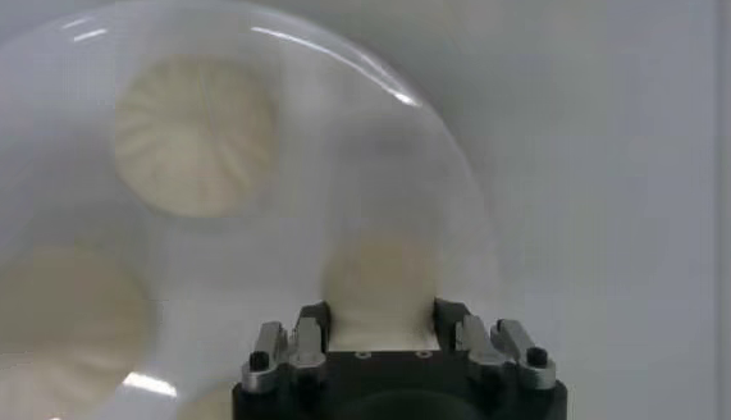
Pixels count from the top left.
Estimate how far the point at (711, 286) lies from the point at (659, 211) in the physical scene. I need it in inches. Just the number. 3.0
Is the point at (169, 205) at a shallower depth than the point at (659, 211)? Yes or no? Yes
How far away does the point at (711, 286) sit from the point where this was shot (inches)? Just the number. 12.7
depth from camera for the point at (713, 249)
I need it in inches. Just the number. 12.7
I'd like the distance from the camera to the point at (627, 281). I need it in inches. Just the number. 11.9
